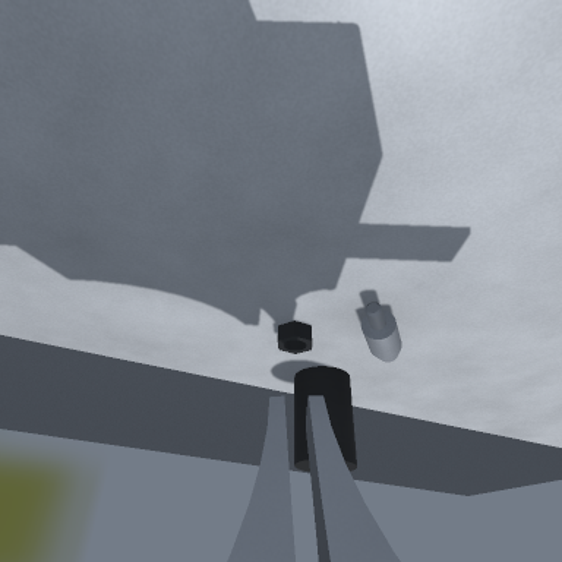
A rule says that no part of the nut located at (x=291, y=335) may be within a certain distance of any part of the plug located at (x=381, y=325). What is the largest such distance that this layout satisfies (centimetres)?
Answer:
Roughly 1.9 centimeters
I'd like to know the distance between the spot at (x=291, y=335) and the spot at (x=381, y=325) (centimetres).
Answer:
Roughly 3.2 centimeters
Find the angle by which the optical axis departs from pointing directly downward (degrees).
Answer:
Roughly 54 degrees
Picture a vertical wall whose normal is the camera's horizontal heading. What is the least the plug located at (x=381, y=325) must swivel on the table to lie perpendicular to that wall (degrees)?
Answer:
Roughly 20 degrees
